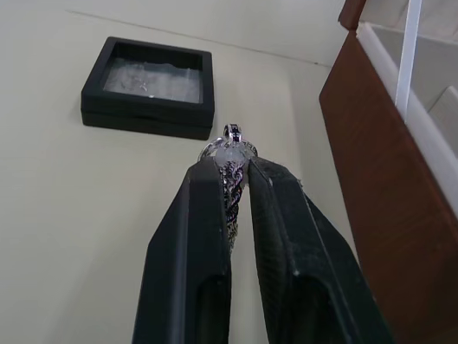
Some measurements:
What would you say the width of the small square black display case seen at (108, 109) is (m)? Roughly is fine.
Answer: The true width of the small square black display case seen at (108, 109) is 0.07 m.
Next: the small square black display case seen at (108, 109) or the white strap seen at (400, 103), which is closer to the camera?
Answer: Looking at the small square black display case seen at (108, 109) and the white strap seen at (400, 103), what sits nearer the lens is the white strap.
